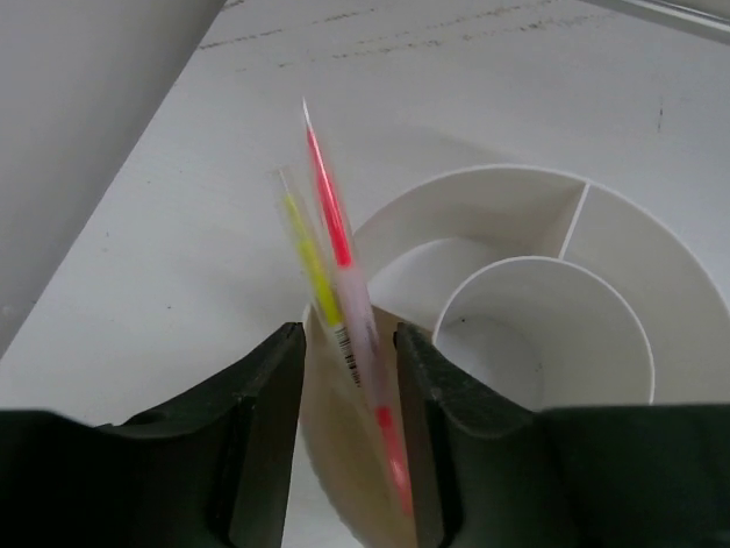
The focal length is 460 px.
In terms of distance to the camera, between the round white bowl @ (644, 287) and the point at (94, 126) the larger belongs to the point at (94, 126).
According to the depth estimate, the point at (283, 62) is 302 millimeters from the camera.
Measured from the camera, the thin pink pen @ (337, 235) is 145 millimeters away.
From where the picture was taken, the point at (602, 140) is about 271 millimeters away.
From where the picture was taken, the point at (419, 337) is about 123 millimeters away.
